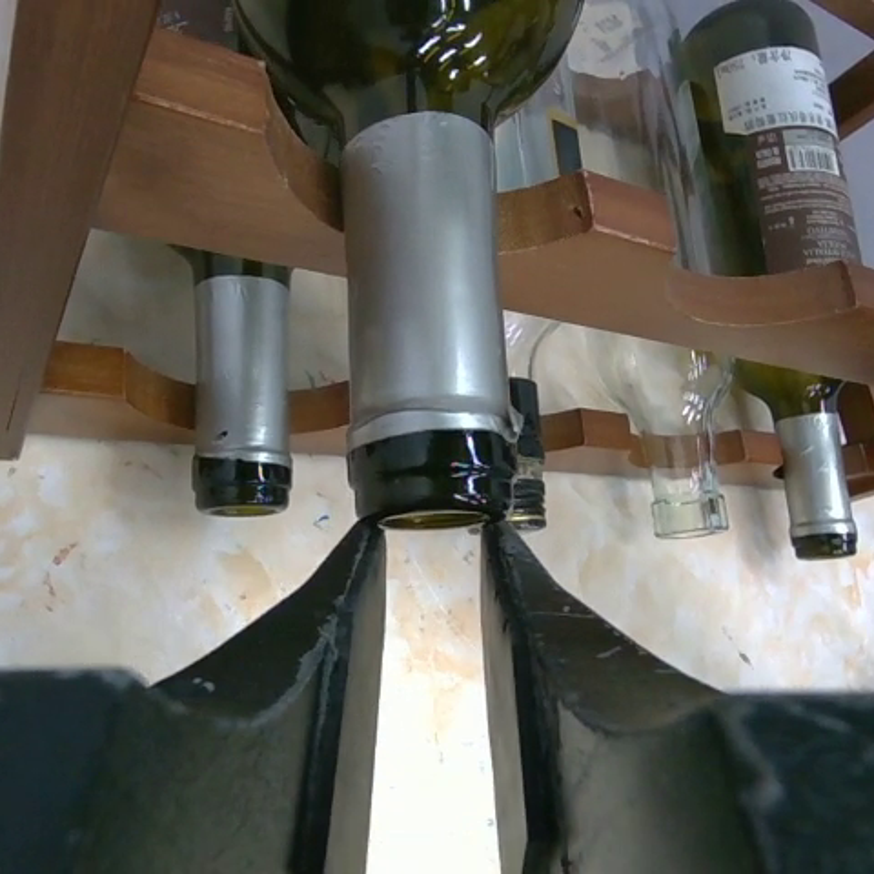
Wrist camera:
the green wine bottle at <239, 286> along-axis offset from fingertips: 10.3 cm
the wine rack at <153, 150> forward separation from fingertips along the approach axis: 3.3 cm
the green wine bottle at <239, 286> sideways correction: 5.7 cm to the left
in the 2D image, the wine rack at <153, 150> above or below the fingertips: above
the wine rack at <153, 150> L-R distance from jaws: 4.4 cm to the left
